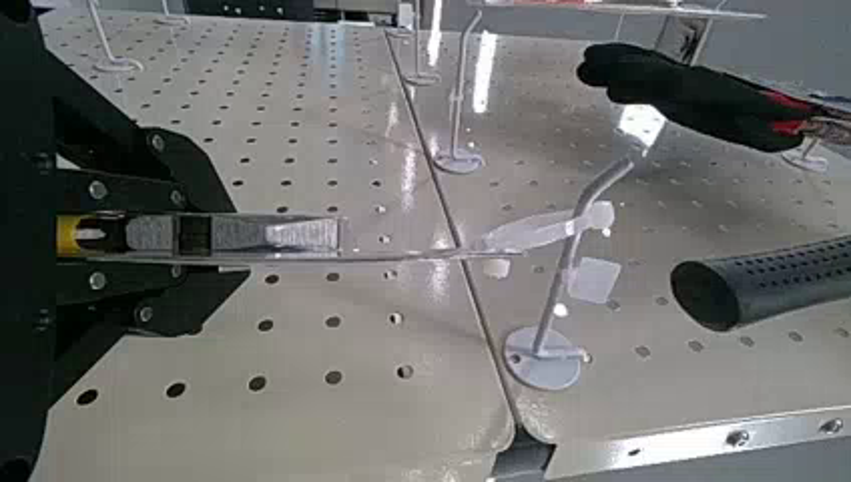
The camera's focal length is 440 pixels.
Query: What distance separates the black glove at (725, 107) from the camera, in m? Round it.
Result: 0.27
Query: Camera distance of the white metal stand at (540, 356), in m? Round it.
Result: 0.19
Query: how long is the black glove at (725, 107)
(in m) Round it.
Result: 0.16
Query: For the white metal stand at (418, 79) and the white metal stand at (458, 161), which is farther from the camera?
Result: white metal stand at (418, 79)
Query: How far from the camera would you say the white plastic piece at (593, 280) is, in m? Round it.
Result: 0.15
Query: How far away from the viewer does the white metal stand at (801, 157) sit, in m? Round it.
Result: 0.39
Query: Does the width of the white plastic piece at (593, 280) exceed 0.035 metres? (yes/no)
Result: no
